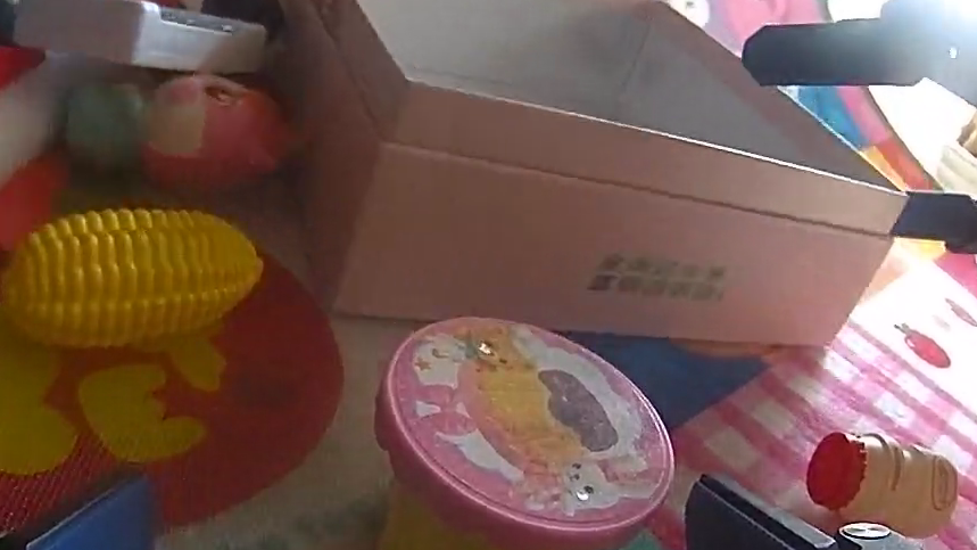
- If the photo were rotated 90 degrees clockwise, which would be further left: the red cap seen at (837, 469) or the yellow toy corn cob?
- The red cap
- If someone behind the camera can't find the red cap seen at (837, 469), should I say check to the right or left of the yellow toy corn cob?
- Right
- Which way would a fan aimed from the yellow toy corn cob at the red cap seen at (837, 469) push the air, left or right as seen by the camera?
- Right
